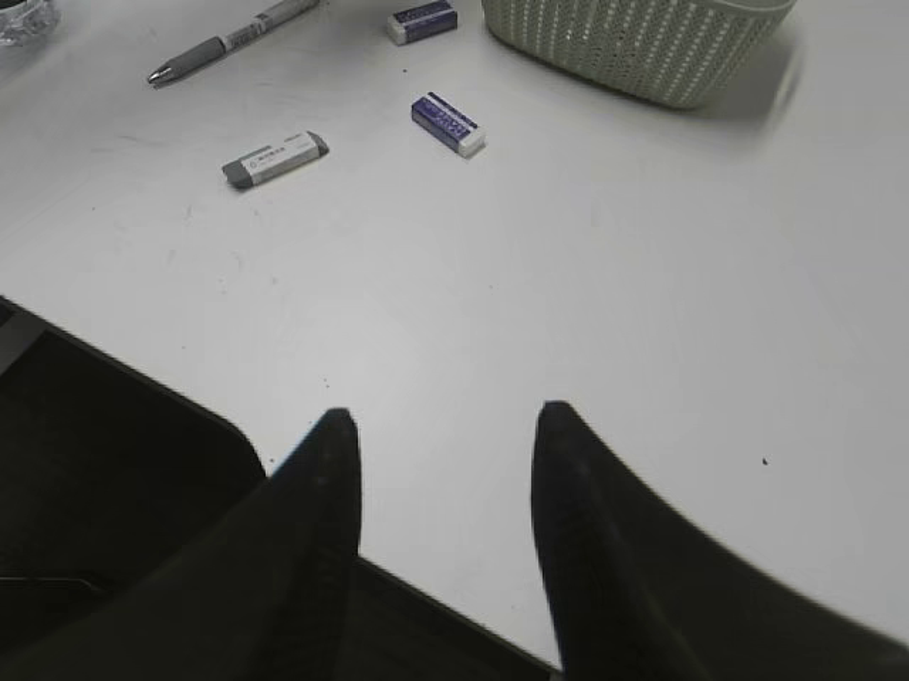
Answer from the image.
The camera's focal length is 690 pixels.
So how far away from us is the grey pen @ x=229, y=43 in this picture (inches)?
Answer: approx. 18.4 inches
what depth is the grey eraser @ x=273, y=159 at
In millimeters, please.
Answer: approx. 414 millimeters
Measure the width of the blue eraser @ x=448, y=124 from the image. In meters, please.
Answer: approx. 0.022 meters
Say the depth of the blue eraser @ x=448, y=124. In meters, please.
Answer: approx. 0.439 meters
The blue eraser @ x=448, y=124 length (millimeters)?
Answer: approx. 52 millimeters
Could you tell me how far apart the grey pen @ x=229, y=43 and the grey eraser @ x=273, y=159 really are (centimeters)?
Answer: approx. 11.1 centimeters
